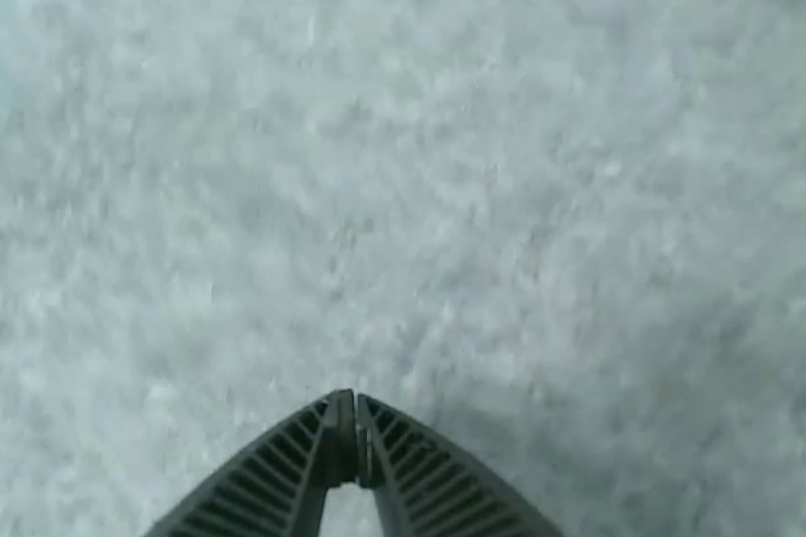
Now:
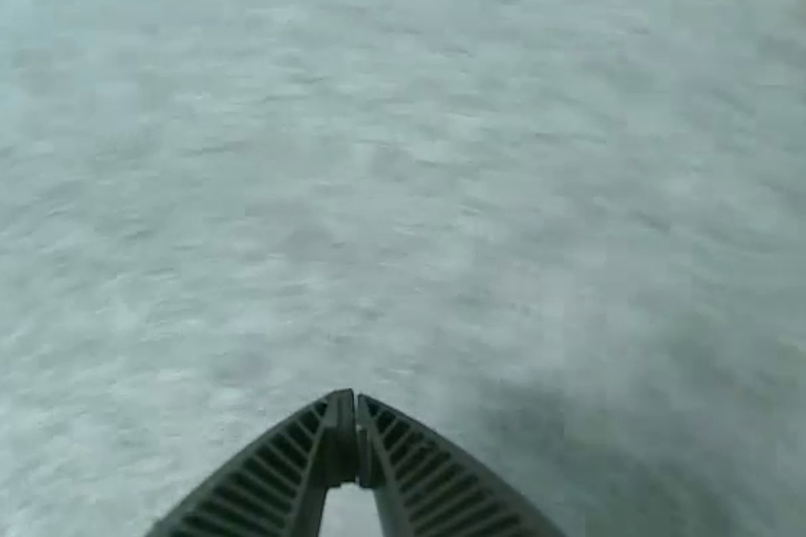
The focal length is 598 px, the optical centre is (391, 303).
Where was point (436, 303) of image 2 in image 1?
[400, 282]
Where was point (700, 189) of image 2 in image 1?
[703, 149]
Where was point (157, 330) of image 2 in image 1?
[65, 318]
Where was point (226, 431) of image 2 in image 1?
[144, 438]
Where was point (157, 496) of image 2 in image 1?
[57, 519]
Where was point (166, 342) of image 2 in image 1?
[75, 332]
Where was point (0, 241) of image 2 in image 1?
out of view
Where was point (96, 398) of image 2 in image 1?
out of view
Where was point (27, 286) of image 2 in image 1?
out of view
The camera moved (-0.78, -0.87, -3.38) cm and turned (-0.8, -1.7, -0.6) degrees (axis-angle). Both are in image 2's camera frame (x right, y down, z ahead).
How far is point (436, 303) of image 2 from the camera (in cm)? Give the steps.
In image 1: (400, 282)
Lens distortion: small
Corrected for the turn = (400, 282) rotated by (0.8, 1.7, 0.6) degrees = (418, 274)
Parallax in y = 274 - 303 = -29 px
Pixels from centre = 274 - 303 = -29 px
Depth = (focal length · move down - pixels from centre · move ahead) / parallax = (598 · (-0.87) - (-29) · (-3.38)) / (-29) = (-520.26 - 98.02) / (-29) = -618.28 / (-29) = 21.3 cm
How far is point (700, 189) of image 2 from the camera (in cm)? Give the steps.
In image 1: (703, 149)
Lens distortion: small
Corrected for the turn = (703, 149) rotated by (0.8, 1.7, 0.6) degrees = (729, 141)
Parallax in y = 141 - 189 = -48 px
Pixels from centre = 141 - 303 = -162 px
Depth = (focal length · move down - pixels from centre · move ahead) / parallax = (598 · (-0.87) - (-162) · (-3.38)) / (-48) = (-520.26 - 547.56) / (-48) = -1067.82 / (-48) = 22.2 cm
